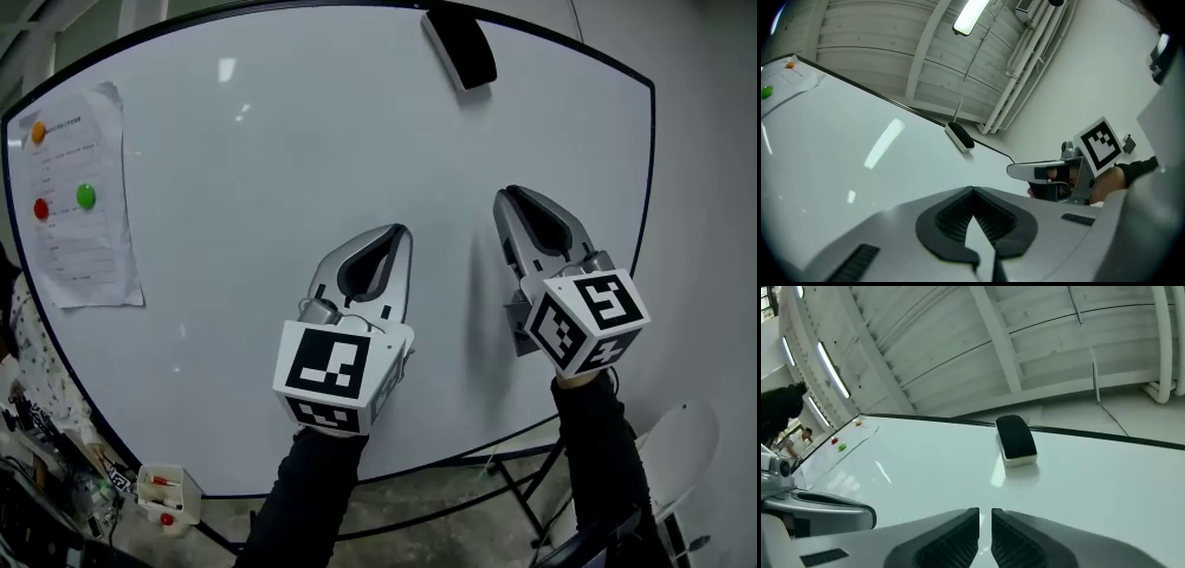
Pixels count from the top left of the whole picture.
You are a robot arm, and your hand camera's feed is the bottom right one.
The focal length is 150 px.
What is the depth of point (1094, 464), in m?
0.225
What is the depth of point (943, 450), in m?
0.298
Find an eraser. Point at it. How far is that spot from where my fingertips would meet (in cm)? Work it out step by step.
Where the fingertips would meet: at (977, 504), depth ~ 10.7 cm
Eraser: at (1016, 439), depth ~ 24.1 cm
Forward = object depth - fingertip depth = 24.1 - 10.7 = 13.4 cm
Right of the fingertips ~ 5.6 cm
Down from the fingertips ~ -4.2 cm
Distance = sqrt(forward**2 + right**2 + down**2) = sqrt(13.4**2 + 5.6**2 + (-4.2)**2) = 15.1 cm
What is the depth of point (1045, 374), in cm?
129.9
